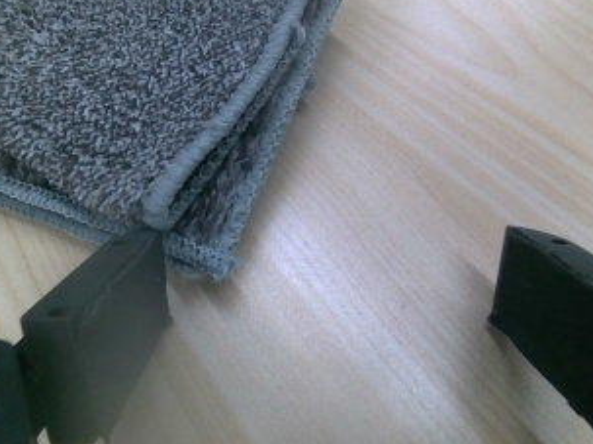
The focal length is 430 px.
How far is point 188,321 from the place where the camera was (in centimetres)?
10.3

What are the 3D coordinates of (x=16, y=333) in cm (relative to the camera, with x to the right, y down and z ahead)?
(-6.8, 2.7, 10.2)

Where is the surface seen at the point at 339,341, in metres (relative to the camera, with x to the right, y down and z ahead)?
(0.010, 0.028, 0.100)

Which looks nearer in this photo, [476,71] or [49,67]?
[49,67]

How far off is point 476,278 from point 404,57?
0.08 metres

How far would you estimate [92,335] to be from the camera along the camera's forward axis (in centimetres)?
6.1

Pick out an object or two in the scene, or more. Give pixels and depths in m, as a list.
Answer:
- cloth (92, 98): 0.106 m

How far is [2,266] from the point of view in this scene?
0.11 meters

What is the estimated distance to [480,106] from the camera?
0.14 meters

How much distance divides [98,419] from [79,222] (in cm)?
6.2

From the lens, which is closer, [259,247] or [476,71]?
[259,247]

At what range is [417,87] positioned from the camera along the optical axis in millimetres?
139

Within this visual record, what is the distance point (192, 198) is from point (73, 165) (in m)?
0.03

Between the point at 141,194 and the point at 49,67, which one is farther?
the point at 49,67

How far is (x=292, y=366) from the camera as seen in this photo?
98 millimetres

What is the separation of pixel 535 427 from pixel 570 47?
0.415ft

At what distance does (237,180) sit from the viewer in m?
0.11

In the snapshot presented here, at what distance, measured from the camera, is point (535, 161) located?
12.5 centimetres
